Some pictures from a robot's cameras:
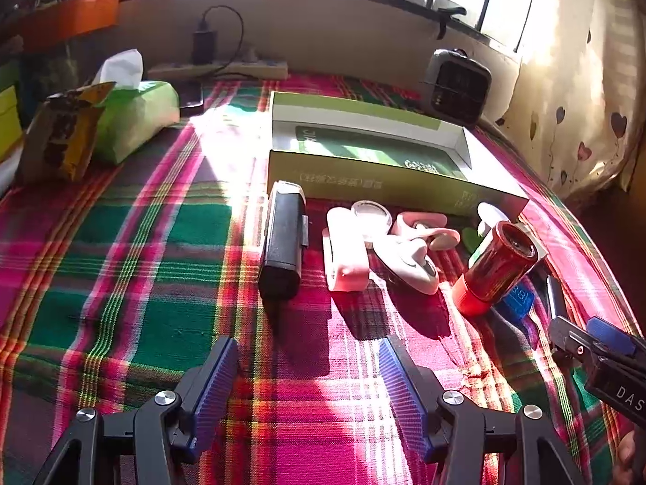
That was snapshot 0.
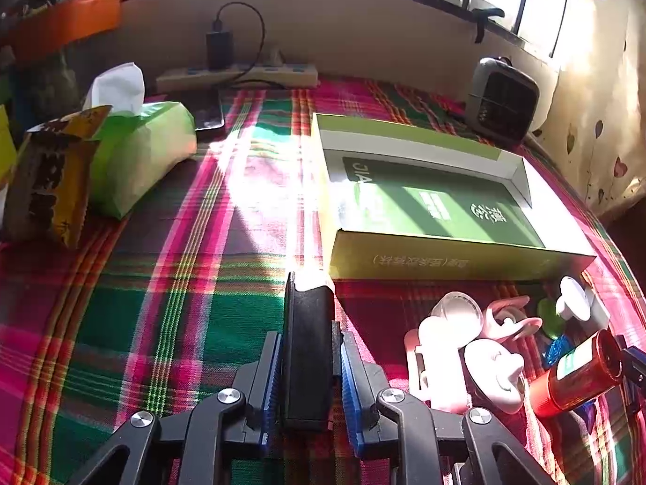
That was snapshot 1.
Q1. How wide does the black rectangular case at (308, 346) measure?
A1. about 0.7 inches

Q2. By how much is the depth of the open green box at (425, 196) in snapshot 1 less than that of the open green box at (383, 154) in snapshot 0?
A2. 2.1 inches

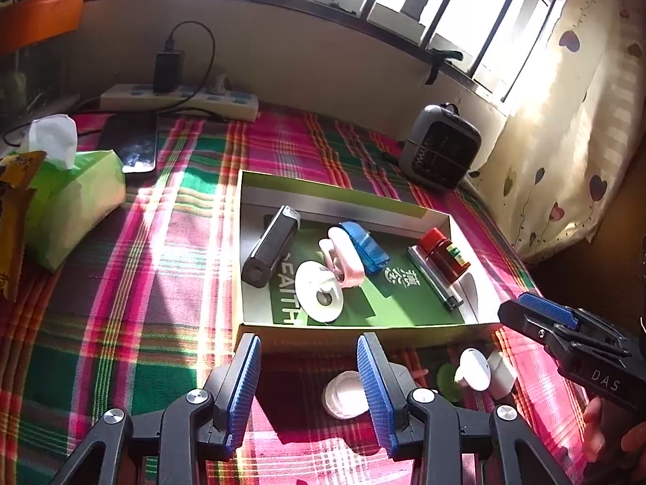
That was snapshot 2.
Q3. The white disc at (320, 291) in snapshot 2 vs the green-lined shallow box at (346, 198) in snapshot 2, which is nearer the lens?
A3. the white disc

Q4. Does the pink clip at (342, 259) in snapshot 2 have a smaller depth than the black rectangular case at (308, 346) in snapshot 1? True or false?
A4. false

